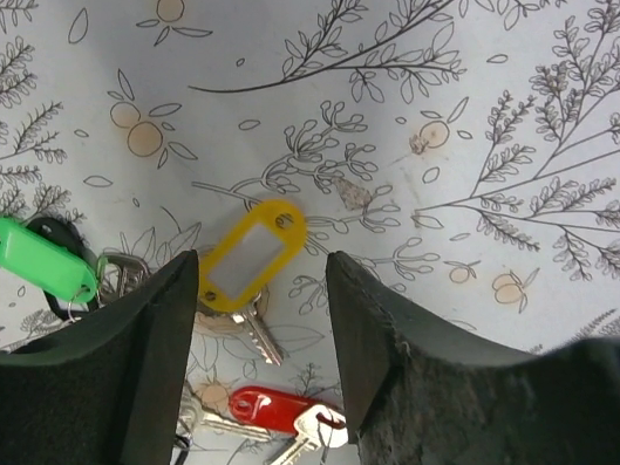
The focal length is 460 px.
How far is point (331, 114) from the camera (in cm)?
14.5
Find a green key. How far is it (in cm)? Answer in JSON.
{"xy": [22, 252], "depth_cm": 16.8}
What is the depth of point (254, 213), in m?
0.160
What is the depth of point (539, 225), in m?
0.156
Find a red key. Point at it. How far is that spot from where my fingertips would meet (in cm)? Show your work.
Where the fingertips would meet: at (263, 261), depth ~ 14.9 cm
Red key: at (259, 407), depth ~ 19.8 cm
Ahead = object depth - fingertip depth = 19.8 - 14.9 = 4.9 cm
Right of the fingertips ~ -0.2 cm
Down from the fingertips ~ 6.9 cm
Distance = sqrt(ahead**2 + right**2 + down**2) = sqrt(4.9**2 + (-0.2)**2 + 6.9**2) = 8.5 cm
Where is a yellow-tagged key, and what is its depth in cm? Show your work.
Pixel: (267, 237)
Edge pixels: (203, 303), (298, 208)
Size in the image = sqrt((298 - 203)**2 + (303 - 208)**2) = 134 px
True size ~ 5.0 cm
Depth = focal length * true size / size in the image = 460 * 5.0 / 134 = 17.2 cm
